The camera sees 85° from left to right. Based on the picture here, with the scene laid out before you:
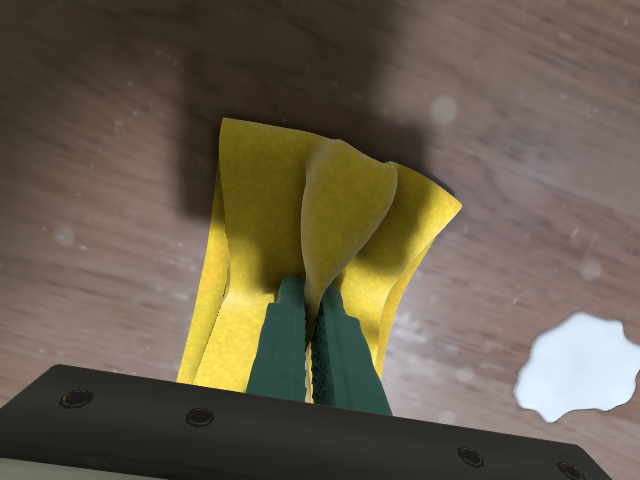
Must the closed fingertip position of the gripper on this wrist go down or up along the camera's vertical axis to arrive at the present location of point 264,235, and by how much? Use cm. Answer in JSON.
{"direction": "up", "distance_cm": 3.5}

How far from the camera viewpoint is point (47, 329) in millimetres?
184

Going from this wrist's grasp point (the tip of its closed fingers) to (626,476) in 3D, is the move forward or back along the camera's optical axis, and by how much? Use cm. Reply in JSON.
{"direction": "forward", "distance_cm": 3.7}

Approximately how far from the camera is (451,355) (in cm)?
19.7

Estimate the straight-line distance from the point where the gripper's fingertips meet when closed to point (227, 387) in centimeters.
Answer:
6.4

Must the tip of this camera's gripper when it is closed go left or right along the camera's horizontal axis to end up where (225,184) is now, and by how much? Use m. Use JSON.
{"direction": "left", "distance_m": 0.037}

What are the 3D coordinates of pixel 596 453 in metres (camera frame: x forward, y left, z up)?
(0.215, -0.170, -0.131)

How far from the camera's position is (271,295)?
7.01 inches

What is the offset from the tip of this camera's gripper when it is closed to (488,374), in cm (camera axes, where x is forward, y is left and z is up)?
(1.8, -10.3, -4.4)

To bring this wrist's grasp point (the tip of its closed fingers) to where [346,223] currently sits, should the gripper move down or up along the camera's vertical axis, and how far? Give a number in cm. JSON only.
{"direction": "up", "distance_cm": 3.9}

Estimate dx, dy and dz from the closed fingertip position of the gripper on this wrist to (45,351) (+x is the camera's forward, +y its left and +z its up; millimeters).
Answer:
(3, 139, -27)

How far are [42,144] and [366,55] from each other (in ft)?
0.514

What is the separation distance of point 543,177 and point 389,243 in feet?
0.280

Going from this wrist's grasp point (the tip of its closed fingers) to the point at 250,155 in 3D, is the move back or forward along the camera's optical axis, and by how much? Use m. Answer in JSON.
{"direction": "back", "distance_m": 0.025}

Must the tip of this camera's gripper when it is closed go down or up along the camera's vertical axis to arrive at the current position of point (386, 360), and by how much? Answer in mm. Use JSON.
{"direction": "down", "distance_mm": 35}

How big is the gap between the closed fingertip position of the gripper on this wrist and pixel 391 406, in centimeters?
8.2

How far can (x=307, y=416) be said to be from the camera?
0.220ft

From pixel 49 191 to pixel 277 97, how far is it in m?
0.119

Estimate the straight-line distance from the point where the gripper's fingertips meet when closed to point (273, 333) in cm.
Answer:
6.6

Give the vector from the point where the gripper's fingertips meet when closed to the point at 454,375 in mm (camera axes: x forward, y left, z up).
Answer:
(17, -83, -45)
